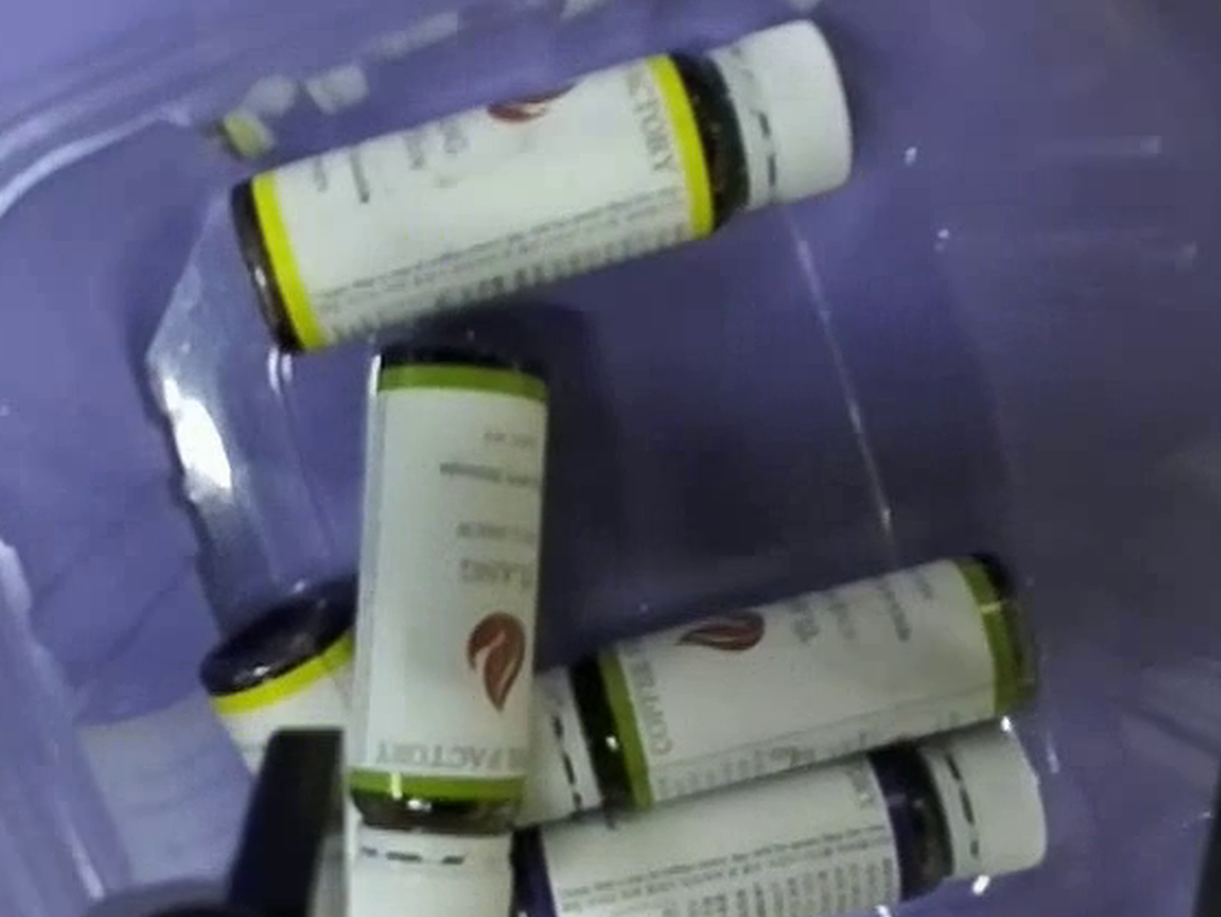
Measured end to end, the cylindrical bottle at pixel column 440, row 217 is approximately 7.8 centimeters.
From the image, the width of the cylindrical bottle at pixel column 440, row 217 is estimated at 2.3 centimeters.
